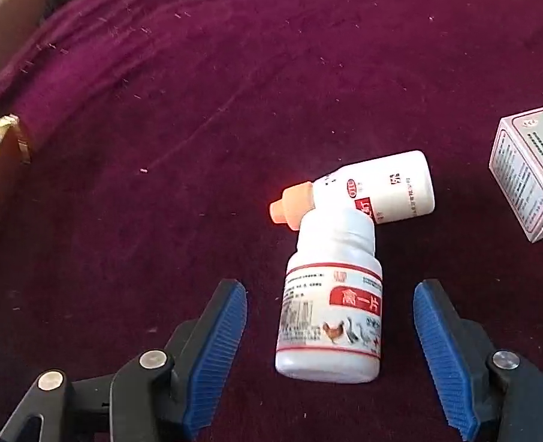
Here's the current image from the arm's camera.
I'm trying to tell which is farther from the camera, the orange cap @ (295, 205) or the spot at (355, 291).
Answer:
the orange cap @ (295, 205)
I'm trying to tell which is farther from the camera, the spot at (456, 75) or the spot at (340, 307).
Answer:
the spot at (456, 75)
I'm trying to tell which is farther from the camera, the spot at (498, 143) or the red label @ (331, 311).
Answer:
the spot at (498, 143)
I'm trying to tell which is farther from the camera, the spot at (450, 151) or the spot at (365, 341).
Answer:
the spot at (450, 151)
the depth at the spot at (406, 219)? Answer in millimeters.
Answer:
156 millimeters
